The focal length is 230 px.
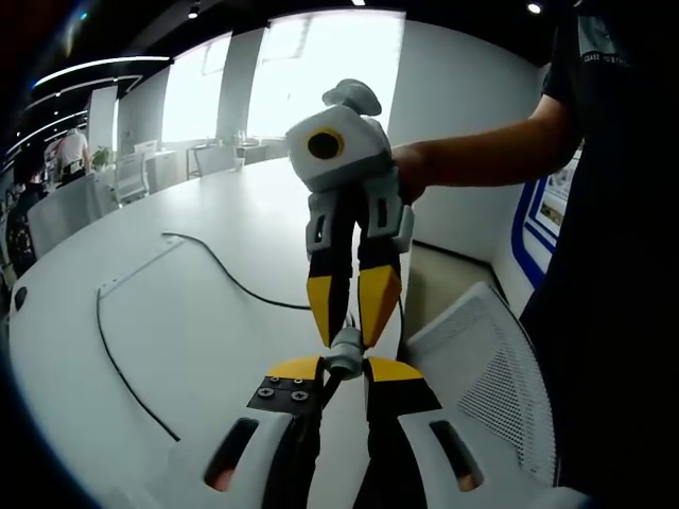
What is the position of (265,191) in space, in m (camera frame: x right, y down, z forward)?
(-0.350, -0.300, 0.944)

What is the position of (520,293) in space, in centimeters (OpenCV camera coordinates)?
(152.2, 30.6, 147.4)

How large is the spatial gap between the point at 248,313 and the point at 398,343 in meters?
0.260

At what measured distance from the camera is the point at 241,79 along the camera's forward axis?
224.4 cm

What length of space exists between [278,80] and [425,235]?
9.017ft

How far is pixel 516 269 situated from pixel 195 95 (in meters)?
5.193

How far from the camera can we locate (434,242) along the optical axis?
7.738ft

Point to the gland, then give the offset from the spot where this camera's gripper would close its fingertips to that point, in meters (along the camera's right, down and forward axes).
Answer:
[344,350], offset (-0.003, -0.009, -0.003)

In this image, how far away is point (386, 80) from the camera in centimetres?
184.8

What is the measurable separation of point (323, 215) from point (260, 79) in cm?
337.1

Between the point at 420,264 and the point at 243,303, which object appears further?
the point at 420,264

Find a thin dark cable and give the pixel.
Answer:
[332,384]

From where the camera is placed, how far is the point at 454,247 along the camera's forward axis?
2.294 m

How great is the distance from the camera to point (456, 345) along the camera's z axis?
0.266m

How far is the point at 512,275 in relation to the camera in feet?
5.386

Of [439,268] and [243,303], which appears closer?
[243,303]

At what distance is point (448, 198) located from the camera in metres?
2.089

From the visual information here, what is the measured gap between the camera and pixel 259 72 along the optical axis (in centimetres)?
217.2

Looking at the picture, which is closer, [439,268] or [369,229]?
[369,229]
